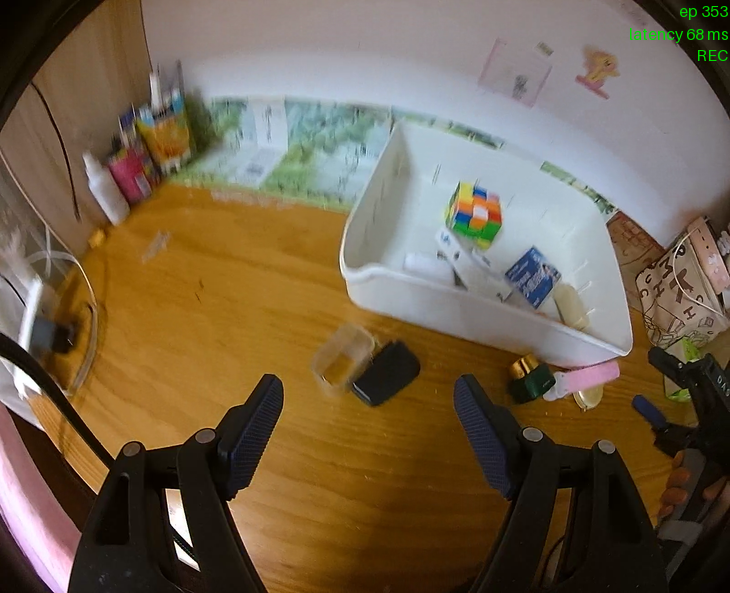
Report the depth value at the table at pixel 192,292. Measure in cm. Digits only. 26.3
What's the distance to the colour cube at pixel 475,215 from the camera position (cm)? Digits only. 27.5
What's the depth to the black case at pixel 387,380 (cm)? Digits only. 21.9
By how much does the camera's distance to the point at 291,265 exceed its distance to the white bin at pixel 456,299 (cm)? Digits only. 8.7
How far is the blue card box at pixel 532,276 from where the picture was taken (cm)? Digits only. 27.2
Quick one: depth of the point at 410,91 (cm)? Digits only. 26.4
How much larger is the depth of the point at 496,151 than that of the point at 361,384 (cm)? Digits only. 7.9
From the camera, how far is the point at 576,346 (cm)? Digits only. 20.7
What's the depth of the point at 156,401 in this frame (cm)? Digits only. 20.7
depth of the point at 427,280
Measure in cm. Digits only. 19.4
